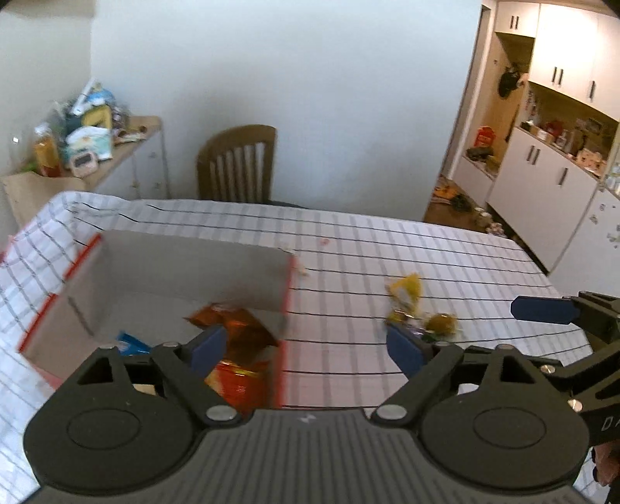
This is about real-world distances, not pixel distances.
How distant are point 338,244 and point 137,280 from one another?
0.360 m

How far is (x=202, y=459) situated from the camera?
44mm

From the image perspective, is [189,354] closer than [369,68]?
Yes

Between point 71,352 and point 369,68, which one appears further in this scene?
point 369,68

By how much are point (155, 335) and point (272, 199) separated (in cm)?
103.9

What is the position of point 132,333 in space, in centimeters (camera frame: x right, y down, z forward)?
(-24.0, 10.3, 33.5)

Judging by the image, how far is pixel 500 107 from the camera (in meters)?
2.267

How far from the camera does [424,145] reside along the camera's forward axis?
3.892 ft

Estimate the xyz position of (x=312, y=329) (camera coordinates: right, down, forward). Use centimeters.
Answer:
(0.6, 9.8, 39.3)

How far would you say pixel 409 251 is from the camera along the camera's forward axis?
1.845ft

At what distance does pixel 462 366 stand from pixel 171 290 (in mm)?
393

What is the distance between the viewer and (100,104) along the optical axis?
725mm

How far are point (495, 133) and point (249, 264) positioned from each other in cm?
325.3

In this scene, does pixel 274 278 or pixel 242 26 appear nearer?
pixel 274 278

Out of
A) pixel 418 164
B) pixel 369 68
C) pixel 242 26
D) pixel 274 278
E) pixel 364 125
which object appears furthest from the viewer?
pixel 418 164

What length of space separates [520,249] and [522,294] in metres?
0.213

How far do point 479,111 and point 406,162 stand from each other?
2.034 metres

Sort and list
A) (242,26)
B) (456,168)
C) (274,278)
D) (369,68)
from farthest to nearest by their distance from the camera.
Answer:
(456,168)
(369,68)
(242,26)
(274,278)

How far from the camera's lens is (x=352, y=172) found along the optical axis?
125.7 cm

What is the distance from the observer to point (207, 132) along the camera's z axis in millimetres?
1066

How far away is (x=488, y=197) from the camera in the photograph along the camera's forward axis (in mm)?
2315

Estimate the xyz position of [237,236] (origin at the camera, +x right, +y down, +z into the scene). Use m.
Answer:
(-0.130, -0.040, 0.524)

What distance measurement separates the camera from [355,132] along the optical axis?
113.2cm
